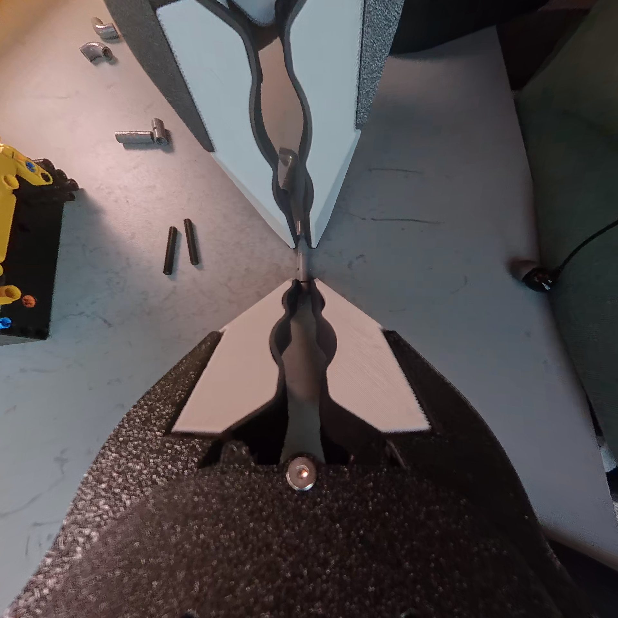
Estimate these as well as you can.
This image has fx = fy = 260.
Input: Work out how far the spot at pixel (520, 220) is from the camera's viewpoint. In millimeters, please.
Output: 163 mm, roughly.
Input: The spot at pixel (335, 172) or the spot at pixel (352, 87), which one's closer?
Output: The nearer one is the spot at pixel (352, 87).
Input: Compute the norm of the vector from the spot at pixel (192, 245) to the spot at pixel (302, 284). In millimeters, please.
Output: The distance is about 71 mm.
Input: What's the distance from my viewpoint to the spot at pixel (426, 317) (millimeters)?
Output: About 150 mm from the camera.
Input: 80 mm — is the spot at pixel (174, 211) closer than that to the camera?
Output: no
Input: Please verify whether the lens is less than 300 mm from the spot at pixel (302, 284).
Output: yes
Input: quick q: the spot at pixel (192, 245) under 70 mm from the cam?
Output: no
